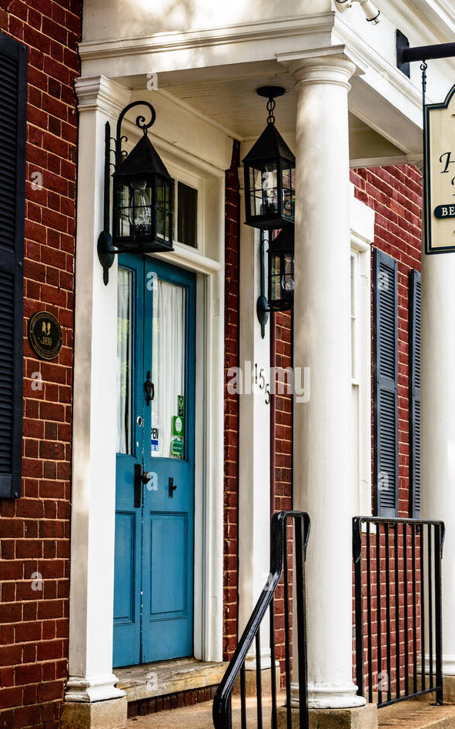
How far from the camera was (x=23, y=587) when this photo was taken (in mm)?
5096

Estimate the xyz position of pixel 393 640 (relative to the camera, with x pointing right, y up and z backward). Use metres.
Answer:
(1.29, -2.15, -8.96)

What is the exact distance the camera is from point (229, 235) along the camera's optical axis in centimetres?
703

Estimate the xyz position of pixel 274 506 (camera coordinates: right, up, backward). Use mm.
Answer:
(289, -872, -7141)

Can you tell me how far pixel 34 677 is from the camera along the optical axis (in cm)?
513

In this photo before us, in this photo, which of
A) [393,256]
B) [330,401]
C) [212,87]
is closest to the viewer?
[330,401]

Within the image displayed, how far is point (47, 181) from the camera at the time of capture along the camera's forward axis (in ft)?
17.9

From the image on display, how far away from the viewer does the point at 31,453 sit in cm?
522

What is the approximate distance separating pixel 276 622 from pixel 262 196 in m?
2.61

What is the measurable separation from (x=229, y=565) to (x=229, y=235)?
6.45ft

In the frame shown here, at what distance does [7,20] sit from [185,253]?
1.78 meters

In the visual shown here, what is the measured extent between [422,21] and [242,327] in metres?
2.01

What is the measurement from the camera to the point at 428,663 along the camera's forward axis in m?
6.60

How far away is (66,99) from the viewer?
5645mm

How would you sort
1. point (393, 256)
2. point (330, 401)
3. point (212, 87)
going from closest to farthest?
point (330, 401) → point (212, 87) → point (393, 256)

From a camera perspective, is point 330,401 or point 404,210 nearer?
point 330,401

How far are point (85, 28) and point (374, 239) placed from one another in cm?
362

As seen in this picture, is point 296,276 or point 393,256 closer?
point 296,276

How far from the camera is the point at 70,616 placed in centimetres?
538

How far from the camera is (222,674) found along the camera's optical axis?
652cm

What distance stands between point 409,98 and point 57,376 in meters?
2.46

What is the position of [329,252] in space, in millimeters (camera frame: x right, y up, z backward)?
(458, 505, -5258)

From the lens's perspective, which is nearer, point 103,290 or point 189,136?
point 103,290
